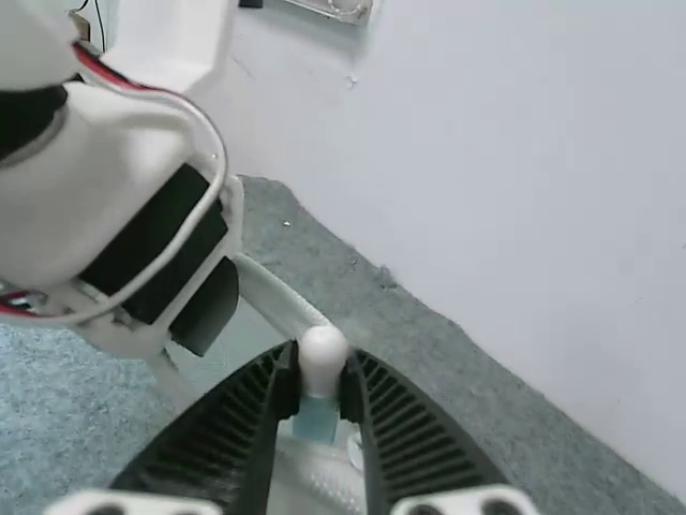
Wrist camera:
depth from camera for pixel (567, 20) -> 37.0 cm.
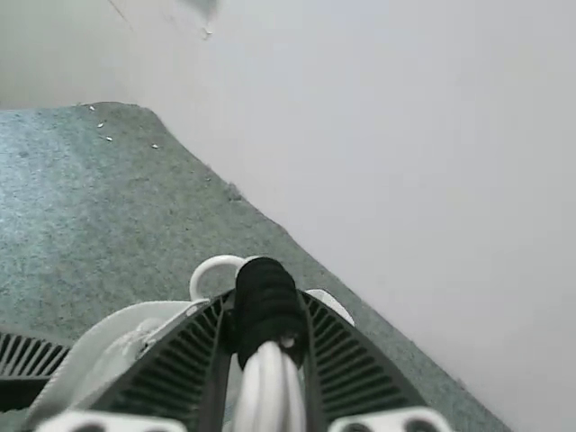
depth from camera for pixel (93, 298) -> 39.2 cm.
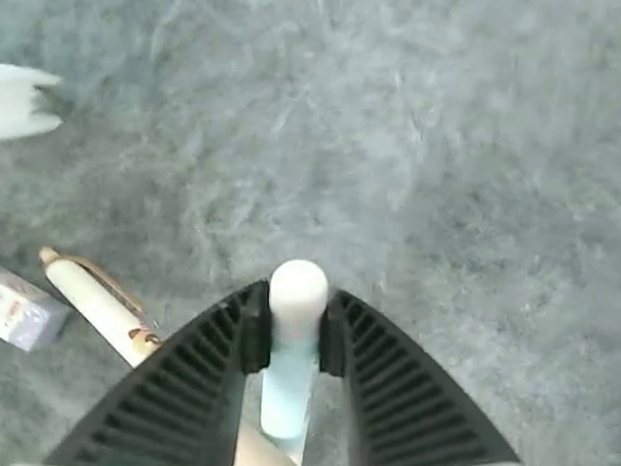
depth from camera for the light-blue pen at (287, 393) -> 14.1 cm.
